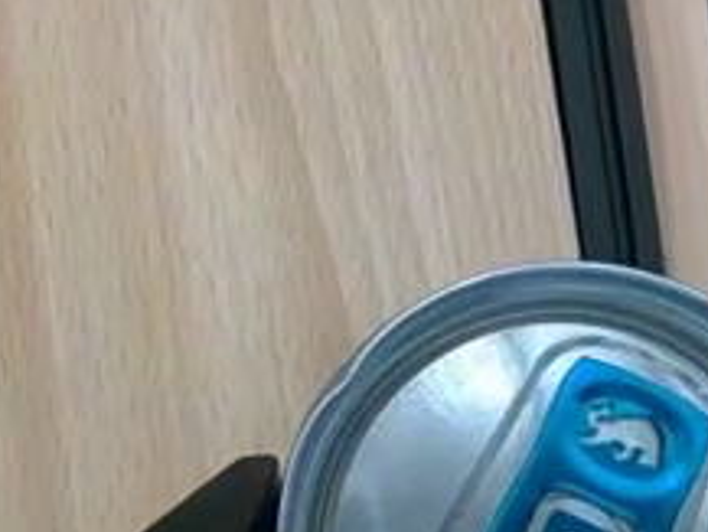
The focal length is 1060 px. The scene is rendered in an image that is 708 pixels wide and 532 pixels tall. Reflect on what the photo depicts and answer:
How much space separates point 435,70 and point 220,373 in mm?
83

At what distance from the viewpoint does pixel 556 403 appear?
9.0 cm

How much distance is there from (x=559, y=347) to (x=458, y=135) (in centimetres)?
15.1

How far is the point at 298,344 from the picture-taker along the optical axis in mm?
235

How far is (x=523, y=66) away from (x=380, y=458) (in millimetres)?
165

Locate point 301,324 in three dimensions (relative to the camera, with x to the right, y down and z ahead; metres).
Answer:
(-0.011, 0.013, 0.235)

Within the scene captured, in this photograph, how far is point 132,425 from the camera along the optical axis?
23.3 cm

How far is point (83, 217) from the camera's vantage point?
9.44 inches

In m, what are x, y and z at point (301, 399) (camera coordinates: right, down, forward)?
(-0.011, 0.030, 0.233)

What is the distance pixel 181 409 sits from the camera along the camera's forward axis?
23.3cm

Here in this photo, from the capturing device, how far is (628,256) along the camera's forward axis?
0.783 ft

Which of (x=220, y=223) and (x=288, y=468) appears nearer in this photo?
(x=288, y=468)

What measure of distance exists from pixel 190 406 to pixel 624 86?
124mm

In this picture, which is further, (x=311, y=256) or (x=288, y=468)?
(x=311, y=256)

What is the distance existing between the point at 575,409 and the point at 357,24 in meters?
0.168

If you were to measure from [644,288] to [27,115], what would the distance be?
18.3 centimetres

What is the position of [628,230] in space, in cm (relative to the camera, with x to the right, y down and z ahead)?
(6.3, -0.8, 24.0)

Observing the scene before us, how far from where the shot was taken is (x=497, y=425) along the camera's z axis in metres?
0.092

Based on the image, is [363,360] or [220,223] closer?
[363,360]

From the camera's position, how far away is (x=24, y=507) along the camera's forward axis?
0.231 metres

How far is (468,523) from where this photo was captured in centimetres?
9.1
